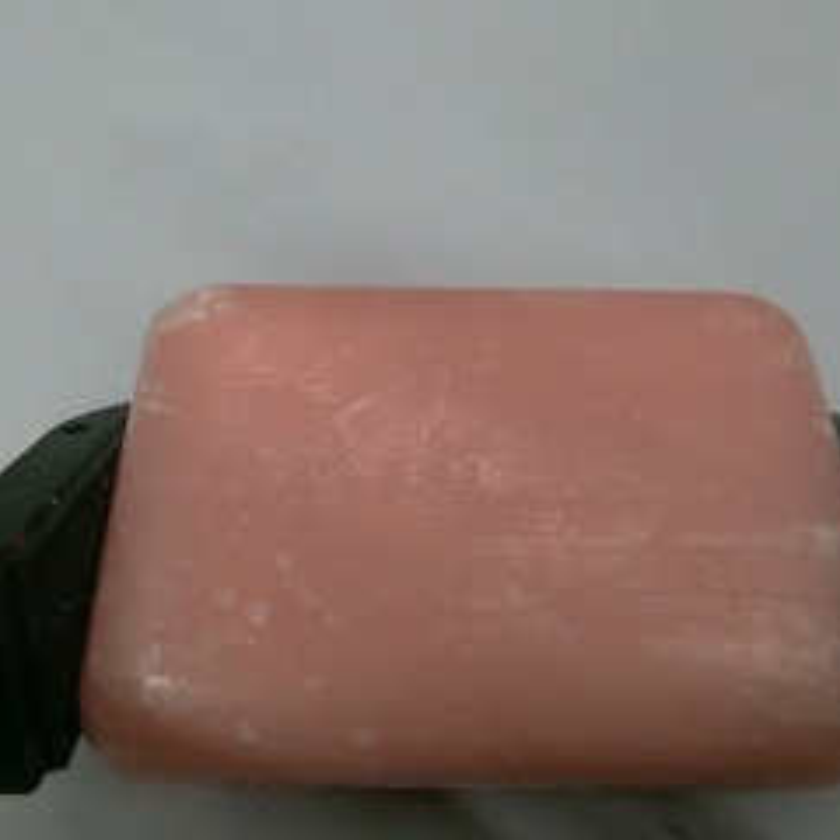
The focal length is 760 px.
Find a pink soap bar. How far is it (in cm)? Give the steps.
Location: (488, 551)
Opposite edges: (494, 780), (499, 290)
Apparent size = √((499 - 494)² + (780 - 290)²) = 490 px
Actual size ≈ 4.7 cm
Distance from the camera = focal length · actual size / apparent size = 760 · 4.7 / 490 = 7.3 cm
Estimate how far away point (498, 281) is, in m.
0.13
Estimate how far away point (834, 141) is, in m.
0.14
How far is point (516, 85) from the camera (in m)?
0.15
